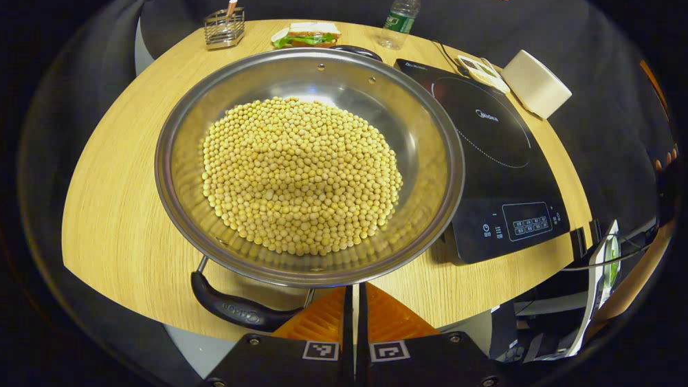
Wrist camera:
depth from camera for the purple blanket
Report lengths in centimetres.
not in the image
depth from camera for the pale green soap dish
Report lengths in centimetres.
not in the image
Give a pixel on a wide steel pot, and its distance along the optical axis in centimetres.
x=438, y=157, 16.4 centimeters
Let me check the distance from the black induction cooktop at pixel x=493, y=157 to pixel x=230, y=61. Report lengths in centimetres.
40.0
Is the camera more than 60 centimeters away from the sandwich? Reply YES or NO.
NO
